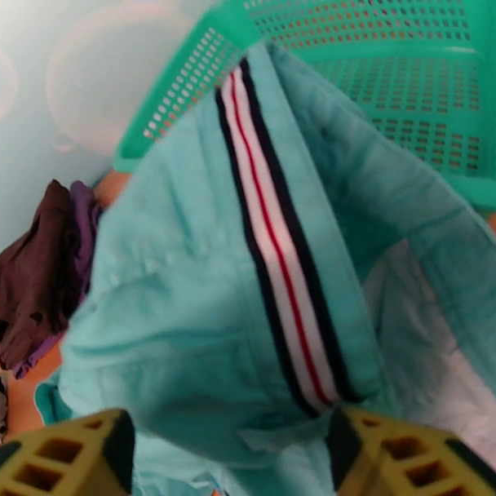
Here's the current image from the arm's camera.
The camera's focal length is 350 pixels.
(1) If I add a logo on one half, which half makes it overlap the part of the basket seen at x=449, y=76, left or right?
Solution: right
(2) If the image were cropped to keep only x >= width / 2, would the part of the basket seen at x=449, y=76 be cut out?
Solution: no
